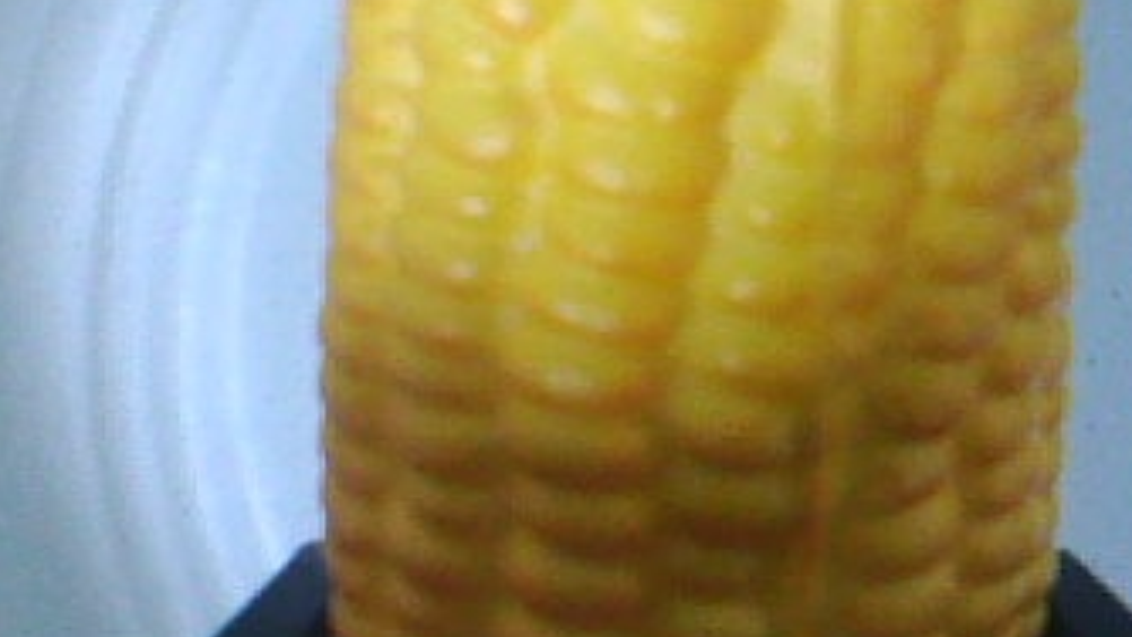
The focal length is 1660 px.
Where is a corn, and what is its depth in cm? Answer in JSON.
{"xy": [706, 144], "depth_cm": 8.3}
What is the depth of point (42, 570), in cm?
18.5
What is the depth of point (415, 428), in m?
0.088
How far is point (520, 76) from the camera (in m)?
0.083
